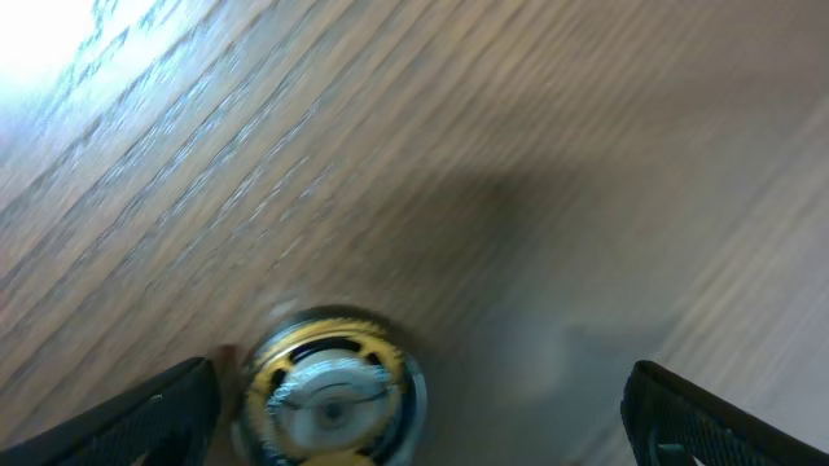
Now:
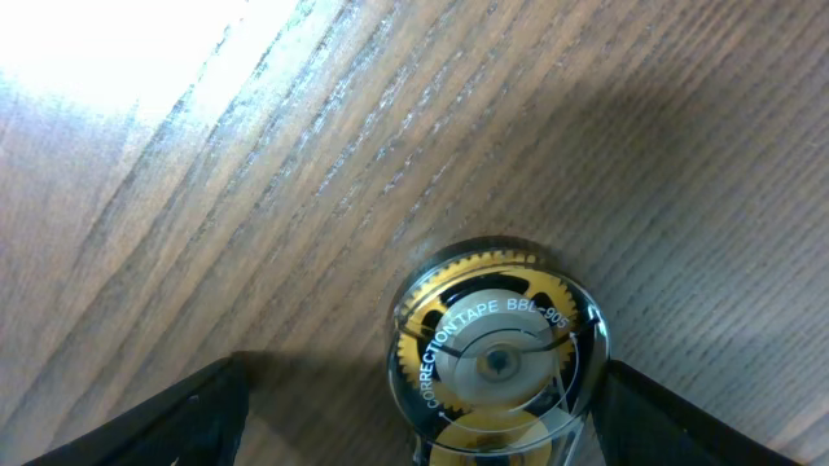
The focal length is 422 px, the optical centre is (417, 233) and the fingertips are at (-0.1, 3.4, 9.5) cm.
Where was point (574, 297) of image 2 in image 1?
[399, 355]
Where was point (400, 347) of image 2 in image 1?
[248, 403]
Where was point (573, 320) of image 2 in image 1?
[397, 374]
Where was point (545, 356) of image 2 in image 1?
[374, 405]
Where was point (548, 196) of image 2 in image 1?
[378, 271]
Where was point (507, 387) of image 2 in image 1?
[341, 434]
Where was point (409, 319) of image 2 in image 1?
[255, 378]
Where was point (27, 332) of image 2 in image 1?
out of view
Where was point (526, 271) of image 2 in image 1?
[360, 335]
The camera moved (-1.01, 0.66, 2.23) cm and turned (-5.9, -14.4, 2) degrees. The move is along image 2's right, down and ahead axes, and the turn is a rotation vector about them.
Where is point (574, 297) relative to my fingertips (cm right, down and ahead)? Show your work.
In image 1: (399, 355)
Lens distortion: small
Corrected for the turn = (399, 355) rotated by (5.9, 14.4, -2) degrees = (509, 310)
Parallax in x = 509 − 574 = -65 px
Pixels from centre = 509 − 417 = 92 px
Depth = (focal length × move right − pixels from centre × move ahead) / parallax = (422 × (-1.01) − 92 × 2.23) / (-65) = (-426.22 − 205.16) / (-65) = -631.38 / (-65) = 9.7 cm
Right of the camera = (x − centre x) × depth / focal length = (574 − 417) × 9.7 / 422 = 3.6 cm
Down from the camera = (y − centre y) × depth / focal length = (297 − 233) × 9.7 / 422 = 1.5 cm
Offset = (right, down, depth) − fingertips = (3.6, 1.5, 9.7) − (-0.1, 3.4, 9.5) = (3.7, -1.9, 0.2) cm
If I closed now, would that point be between the fingertips? maybe
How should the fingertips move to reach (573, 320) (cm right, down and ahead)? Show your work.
In image 1: (397, 374)
Lens distortion: small
Corrected for the turn = (397, 374) rotated by (5.9, 14.4, -2) degrees = (508, 328)
Parallax in x = 508 − 573 = -65 px
Pixels from centre = 508 − 417 = 91 px
Depth = (focal length × move right − pixels from centre × move ahead) / parallax = (422 × (-1.01) − 91 × 2.23) / (-65) = (-426.22 − 202.93) / (-65) = -629.15 / (-65) = 9.7 cm
Right of the camera = (x − centre x) × depth / focal length = (573 − 417) × 9.7 / 422 = 3.6 cm
Down from the camera = (y − centre y) × depth / focal length = (320 − 233) × 9.7 / 422 = 2.0 cm
Offset = (right, down, depth) − fingertips = (3.6, 2.0, 9.7) − (-0.1, 3.4, 9.5) = (3.7, -1.4, 0.2) cm
If I closed now, would that point be between the fingertips? maybe
